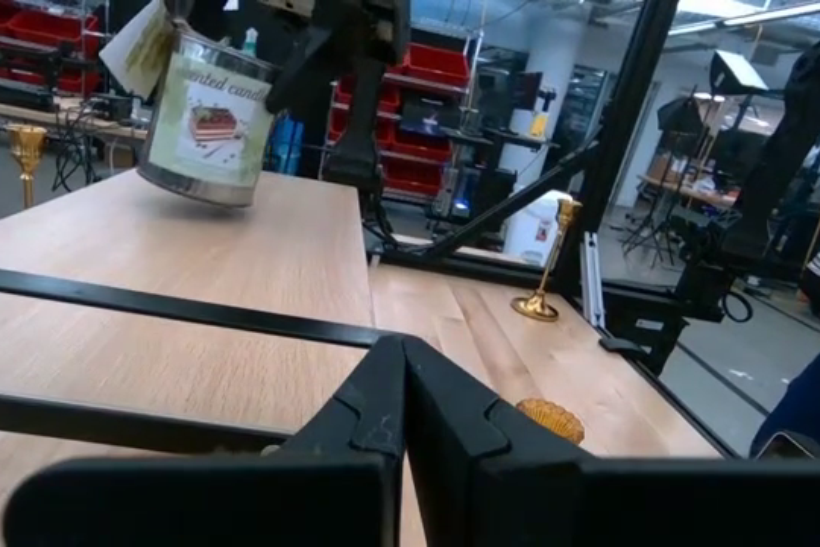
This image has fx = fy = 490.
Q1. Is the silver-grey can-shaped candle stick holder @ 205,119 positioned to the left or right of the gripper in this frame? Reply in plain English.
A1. That's left.

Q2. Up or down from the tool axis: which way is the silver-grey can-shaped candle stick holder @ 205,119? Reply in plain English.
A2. You'd move up.

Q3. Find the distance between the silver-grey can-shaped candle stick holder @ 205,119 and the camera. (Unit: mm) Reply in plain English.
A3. Around 289 millimeters.

